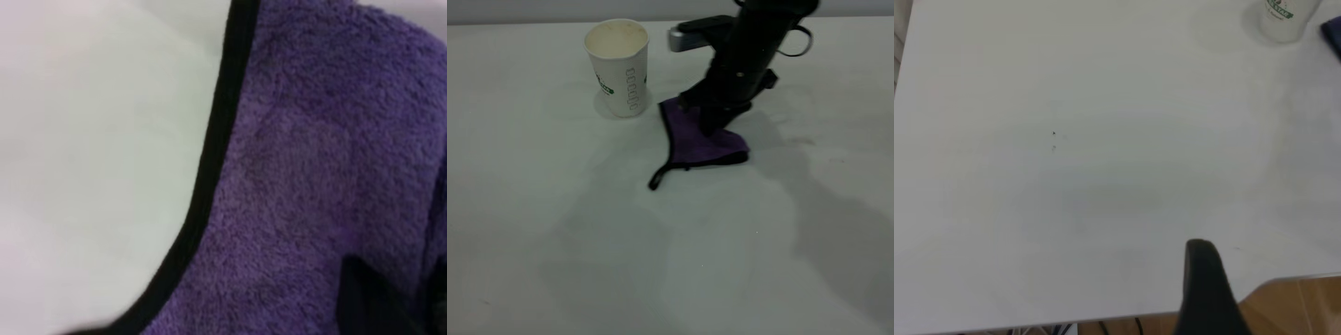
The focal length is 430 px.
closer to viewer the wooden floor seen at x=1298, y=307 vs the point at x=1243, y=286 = point at x=1243, y=286
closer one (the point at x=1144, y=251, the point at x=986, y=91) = point at x=1144, y=251
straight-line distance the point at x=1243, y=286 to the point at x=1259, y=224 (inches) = 2.9
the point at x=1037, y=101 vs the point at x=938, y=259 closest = point at x=938, y=259
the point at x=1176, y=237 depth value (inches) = 19.1
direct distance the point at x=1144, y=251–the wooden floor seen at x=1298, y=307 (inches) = 34.6
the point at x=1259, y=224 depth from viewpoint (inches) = 19.2
